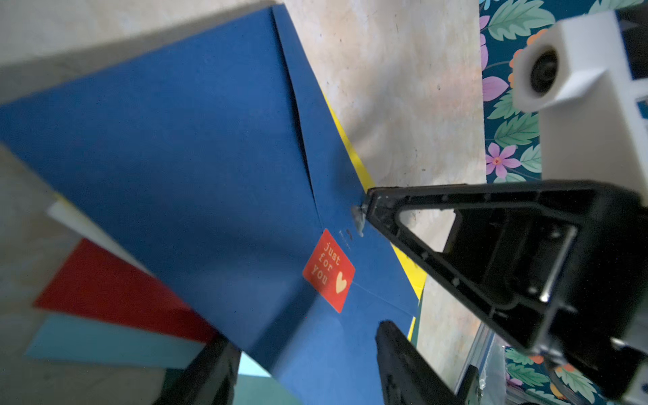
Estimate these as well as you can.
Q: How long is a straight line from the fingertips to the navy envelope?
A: 8.4 cm
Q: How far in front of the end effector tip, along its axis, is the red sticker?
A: 3.6 cm
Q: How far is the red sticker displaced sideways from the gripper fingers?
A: 0.9 cm right
